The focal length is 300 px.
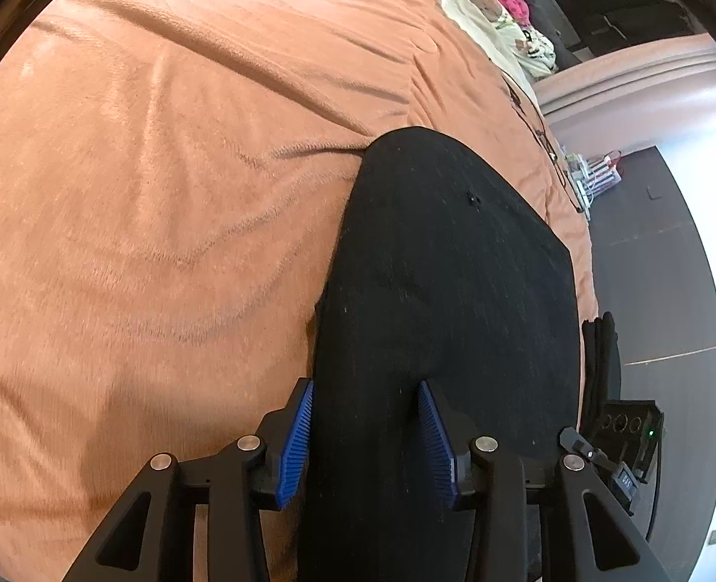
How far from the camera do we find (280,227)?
136mm

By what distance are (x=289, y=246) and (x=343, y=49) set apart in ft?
0.696

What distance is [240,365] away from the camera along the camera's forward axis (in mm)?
108

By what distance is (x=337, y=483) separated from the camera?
9.4cm

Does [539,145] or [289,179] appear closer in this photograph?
[289,179]

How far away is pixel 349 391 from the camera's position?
0.107 metres

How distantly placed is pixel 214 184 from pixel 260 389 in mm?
90

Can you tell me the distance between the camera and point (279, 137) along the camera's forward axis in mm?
147

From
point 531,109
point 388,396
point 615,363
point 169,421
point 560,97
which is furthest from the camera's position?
point 560,97

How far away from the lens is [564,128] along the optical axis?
119.2 centimetres

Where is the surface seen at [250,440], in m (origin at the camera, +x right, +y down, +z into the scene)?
(-0.030, 0.041, 0.073)

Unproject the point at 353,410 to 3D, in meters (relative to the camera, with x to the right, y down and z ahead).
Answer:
(-0.002, 0.043, 0.105)

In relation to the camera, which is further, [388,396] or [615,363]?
[615,363]

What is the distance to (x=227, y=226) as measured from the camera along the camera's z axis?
119 millimetres

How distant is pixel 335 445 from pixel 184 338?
0.067 m

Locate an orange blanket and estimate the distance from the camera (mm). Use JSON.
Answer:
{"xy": [156, 221], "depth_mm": 99}

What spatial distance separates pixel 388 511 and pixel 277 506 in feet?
0.199

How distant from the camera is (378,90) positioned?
0.725 feet
